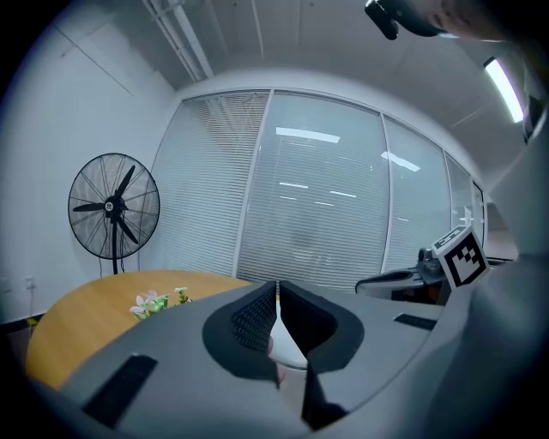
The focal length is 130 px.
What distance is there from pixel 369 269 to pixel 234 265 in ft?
3.220

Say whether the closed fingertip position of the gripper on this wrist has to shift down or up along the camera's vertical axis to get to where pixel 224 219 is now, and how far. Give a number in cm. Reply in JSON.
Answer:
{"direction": "up", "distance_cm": 5.3}

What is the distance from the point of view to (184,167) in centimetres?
94.5

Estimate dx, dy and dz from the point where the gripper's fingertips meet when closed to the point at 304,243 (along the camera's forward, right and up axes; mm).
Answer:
(741, 186, -108)

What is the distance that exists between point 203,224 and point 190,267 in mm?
362

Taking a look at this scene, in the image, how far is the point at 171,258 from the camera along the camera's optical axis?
885 millimetres

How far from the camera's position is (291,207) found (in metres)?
0.874

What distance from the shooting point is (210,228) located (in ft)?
2.901

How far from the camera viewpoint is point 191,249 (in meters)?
0.880

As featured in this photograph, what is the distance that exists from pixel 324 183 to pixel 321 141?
0.353 metres

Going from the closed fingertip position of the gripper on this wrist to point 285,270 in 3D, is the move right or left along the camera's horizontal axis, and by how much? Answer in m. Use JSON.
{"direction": "right", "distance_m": 0.060}

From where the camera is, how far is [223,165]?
0.922 metres

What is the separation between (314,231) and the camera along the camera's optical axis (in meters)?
0.853

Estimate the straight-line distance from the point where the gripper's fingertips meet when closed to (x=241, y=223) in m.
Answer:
0.790

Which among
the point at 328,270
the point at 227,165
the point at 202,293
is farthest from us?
the point at 227,165

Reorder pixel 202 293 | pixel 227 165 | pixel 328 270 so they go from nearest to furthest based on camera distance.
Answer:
pixel 202 293, pixel 328 270, pixel 227 165

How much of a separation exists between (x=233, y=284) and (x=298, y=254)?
0.449 m

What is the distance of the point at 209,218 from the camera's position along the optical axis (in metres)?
0.891

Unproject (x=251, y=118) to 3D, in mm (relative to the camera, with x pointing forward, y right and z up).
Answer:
(949, -203, 871)

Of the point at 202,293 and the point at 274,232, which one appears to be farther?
the point at 274,232

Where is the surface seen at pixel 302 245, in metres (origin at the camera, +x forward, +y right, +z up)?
(0.849, 0.182, -0.179)

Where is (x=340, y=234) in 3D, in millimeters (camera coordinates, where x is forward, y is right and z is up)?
(843, 458, -108)

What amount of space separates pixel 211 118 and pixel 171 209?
0.917 m

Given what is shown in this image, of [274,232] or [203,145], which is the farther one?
[203,145]

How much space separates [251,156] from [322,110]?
0.796 m

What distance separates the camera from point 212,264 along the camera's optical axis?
33.88 inches

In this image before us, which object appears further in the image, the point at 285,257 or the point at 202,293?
the point at 285,257
